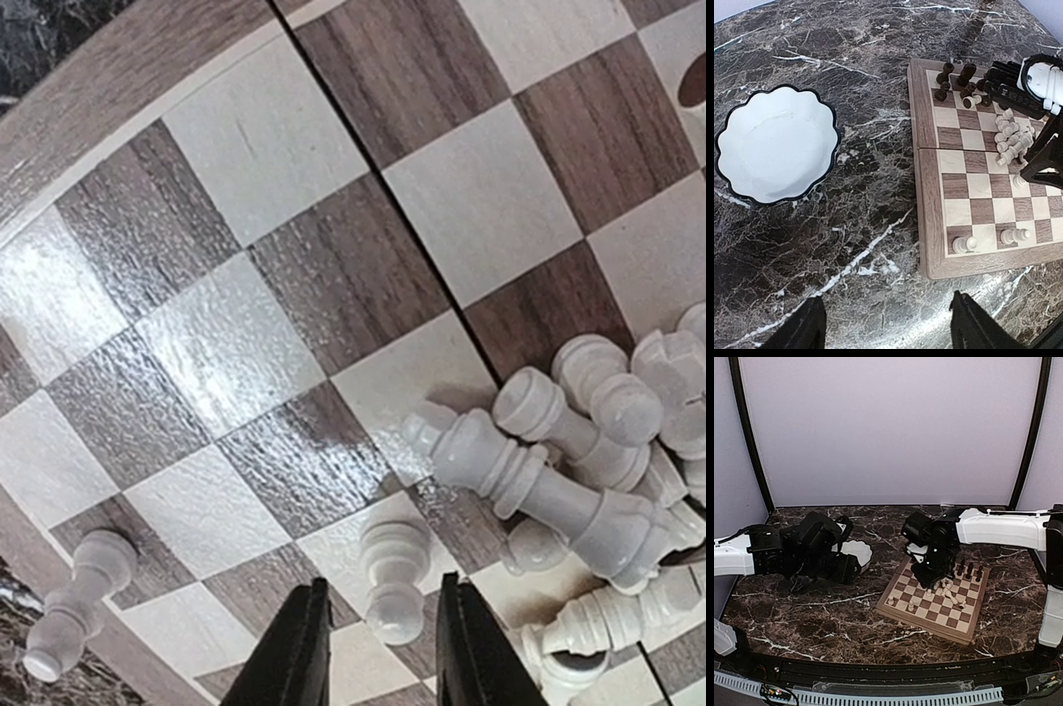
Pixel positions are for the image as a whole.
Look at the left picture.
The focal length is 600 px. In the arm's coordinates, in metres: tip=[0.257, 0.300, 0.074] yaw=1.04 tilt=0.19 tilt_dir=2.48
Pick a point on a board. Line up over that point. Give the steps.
Board: pixel (51, 114)
Spot straight below the gripper: (379, 502)
Error right in the image: about -0.065 m
Error up in the image: about 0.086 m
Image right, in the arm's axes = (cos(yaw), sin(yaw)) = (cos(1.04), sin(1.04)) = (0.506, 0.862)
Image up, in the arm's axes = (-sin(yaw), cos(yaw)) = (-0.862, 0.506)
Move = error right * image right + error up * image up = -0.065 * (0.506, 0.862) + 0.086 * (-0.862, 0.506) = (-0.107, -0.013) m
New position = tip + move = (0.257, 0.300) + (-0.107, -0.013) = (0.150, 0.287) m
Length of the move = sqrt((-0.107)^2 + (-0.013)^2) = 0.108 m
Lined up before the move (within 0.02 m)? 0.108 >= 0.02, so no
